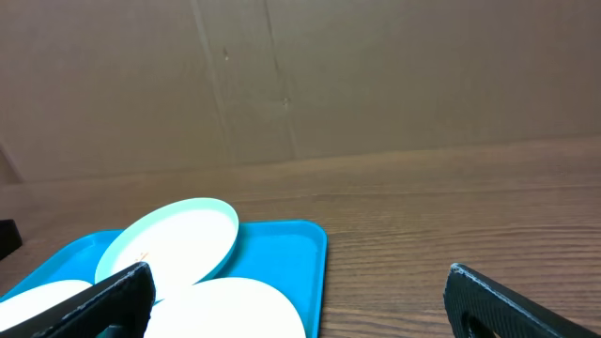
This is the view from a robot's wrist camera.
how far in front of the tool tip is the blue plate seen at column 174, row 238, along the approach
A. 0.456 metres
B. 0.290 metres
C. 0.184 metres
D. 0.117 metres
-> B
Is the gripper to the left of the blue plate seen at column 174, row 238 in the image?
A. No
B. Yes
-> A
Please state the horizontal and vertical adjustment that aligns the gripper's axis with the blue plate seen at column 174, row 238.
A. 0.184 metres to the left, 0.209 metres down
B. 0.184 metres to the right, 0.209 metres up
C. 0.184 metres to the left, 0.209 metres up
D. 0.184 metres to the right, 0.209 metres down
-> A
